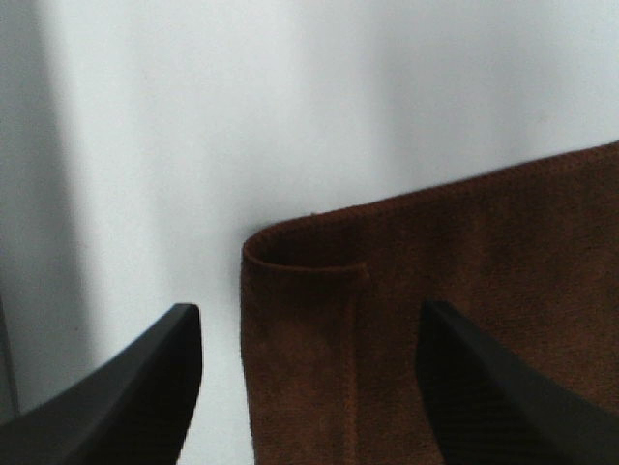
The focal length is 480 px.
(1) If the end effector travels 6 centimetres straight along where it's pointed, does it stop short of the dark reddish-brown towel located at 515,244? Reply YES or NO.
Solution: NO.
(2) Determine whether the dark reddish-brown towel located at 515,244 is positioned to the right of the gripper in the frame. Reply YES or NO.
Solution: YES.
